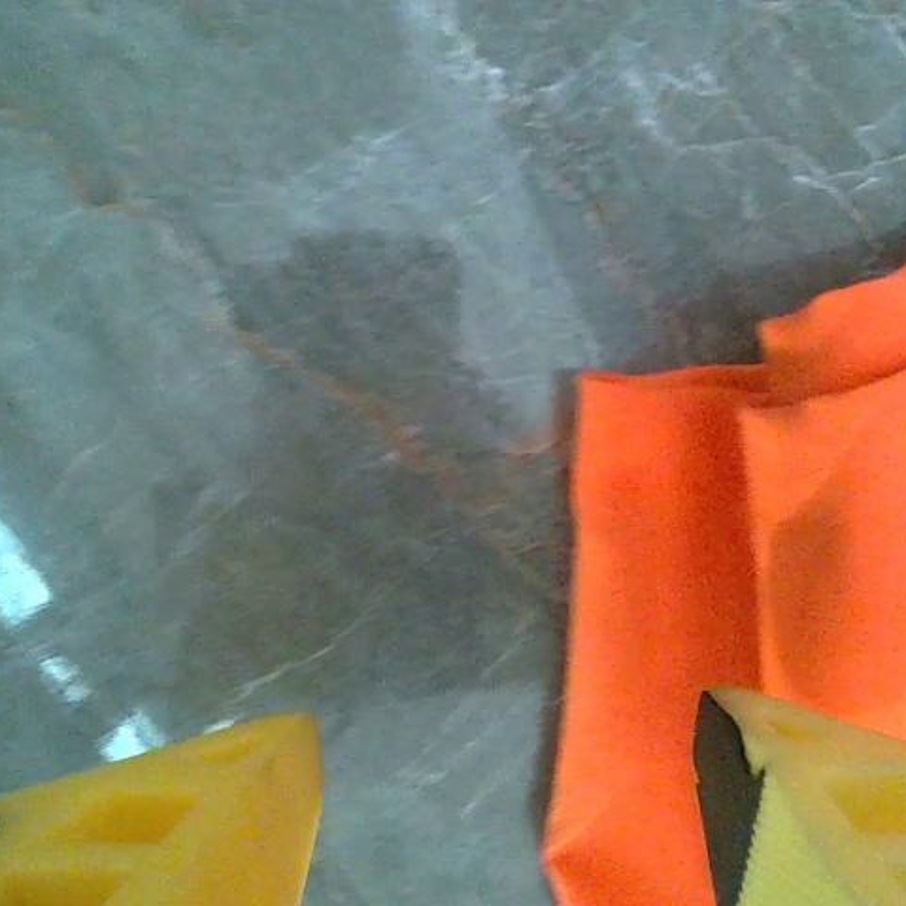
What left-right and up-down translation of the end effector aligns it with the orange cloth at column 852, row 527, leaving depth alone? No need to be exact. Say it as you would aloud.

fifty-three millimetres right and twelve millimetres up

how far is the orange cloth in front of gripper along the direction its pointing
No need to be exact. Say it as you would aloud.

twenty-nine millimetres

